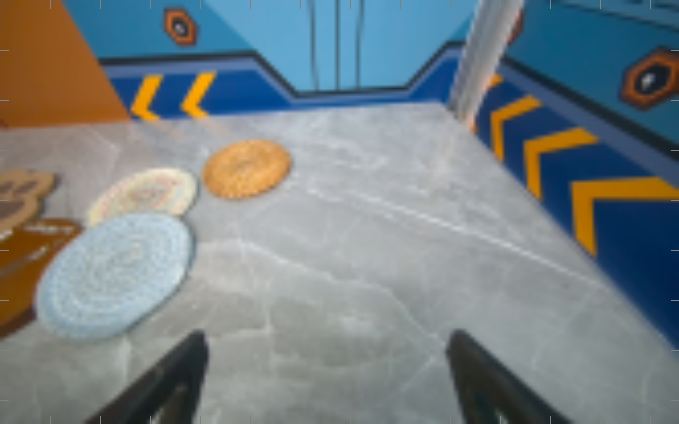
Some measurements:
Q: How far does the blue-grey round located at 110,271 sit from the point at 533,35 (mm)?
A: 535mm
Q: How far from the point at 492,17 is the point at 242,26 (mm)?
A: 370mm
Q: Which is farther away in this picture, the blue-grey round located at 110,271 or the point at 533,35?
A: the point at 533,35
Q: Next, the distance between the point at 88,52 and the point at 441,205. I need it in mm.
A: 523mm
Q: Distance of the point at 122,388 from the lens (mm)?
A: 153mm
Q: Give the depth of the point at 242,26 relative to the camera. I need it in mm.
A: 346mm
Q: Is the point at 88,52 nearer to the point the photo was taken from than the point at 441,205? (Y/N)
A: N
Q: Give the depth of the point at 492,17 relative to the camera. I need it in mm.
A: 353mm
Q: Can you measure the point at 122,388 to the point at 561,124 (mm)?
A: 481mm
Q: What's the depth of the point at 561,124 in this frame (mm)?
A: 288mm
